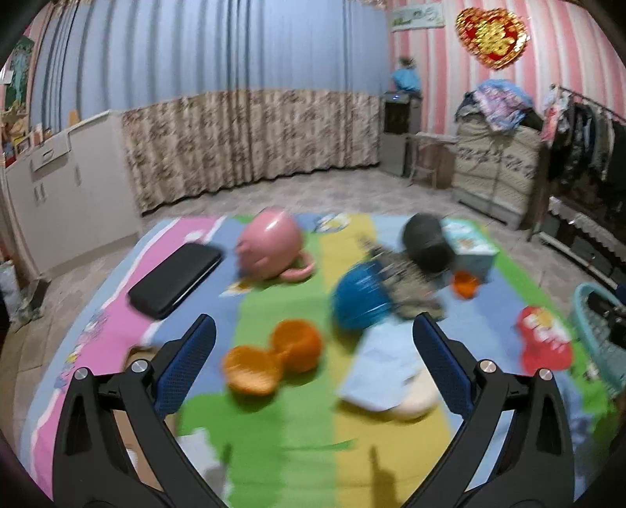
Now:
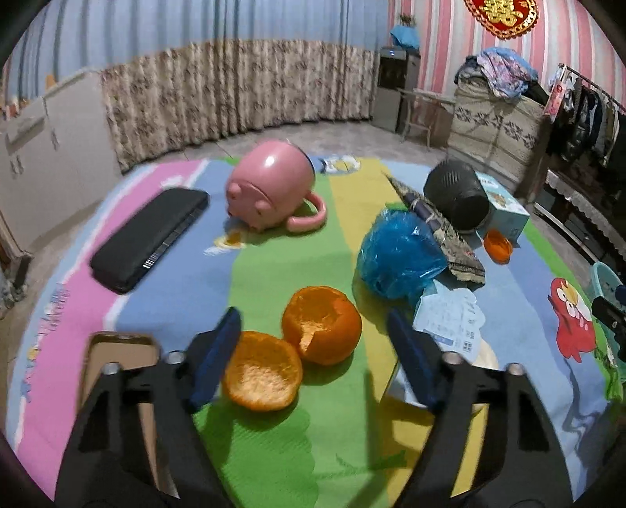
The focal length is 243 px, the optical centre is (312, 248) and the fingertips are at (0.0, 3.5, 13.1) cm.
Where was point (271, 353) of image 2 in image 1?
[258, 360]
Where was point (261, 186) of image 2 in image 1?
[261, 248]
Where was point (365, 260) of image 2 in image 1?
[332, 302]
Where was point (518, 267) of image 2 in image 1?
[486, 301]
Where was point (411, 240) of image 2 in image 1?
[362, 287]
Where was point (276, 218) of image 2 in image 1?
[274, 271]
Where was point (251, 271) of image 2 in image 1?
[253, 309]
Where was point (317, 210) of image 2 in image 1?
[307, 264]
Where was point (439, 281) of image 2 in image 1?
[391, 317]
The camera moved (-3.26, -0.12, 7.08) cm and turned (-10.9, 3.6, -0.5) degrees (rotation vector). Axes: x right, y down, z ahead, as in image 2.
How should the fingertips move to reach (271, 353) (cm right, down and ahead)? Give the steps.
Same point in image 1: (258, 360)
Lens distortion: too large to triangulate
Estimated depth ≈ 11.5 cm
Right of the camera ≈ -2.1 cm
Down from the camera ≈ 5.4 cm
From the fingertips = (right, down, depth) − fingertips = (-2.1, 5.4, 11.5) − (0.0, 3.5, 13.1) = (-2.1, 1.9, -1.6) cm
Between the fingers? maybe
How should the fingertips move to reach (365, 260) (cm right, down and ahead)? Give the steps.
Same point in image 1: (332, 302)
Lens distortion: small
With the camera's turn undone = (332, 302) rotated by (10.9, -3.6, 0.5) degrees = (316, 255)
Parallax in x = 316 − 365 = -49 px
Pixels from centre = 316 − 312 = 4 px
Depth = (focal length × move right − pixels from centre × move ahead) ÷ parallax = (243 × (-3.26) − 4 × 7.08) ÷ (-49) = (-792.18 − 28.32) ÷ (-49) = -820.5 ÷ (-49) = 16.7 cm
Right of the camera = (x − centre x) × depth ÷ focal length = (365 − 312) × 16.7 ÷ 243 = 3.6 cm
Down from the camera = (y − centre y) × depth ÷ focal length = (260 − 248) × 16.7 ÷ 243 = 0.8 cm
From the fingertips = (right, down, depth) − fingertips = (3.6, 0.8, 16.7) − (0.0, 3.5, 13.1) = (3.6, -2.7, 3.6) cm
Between the fingers? no
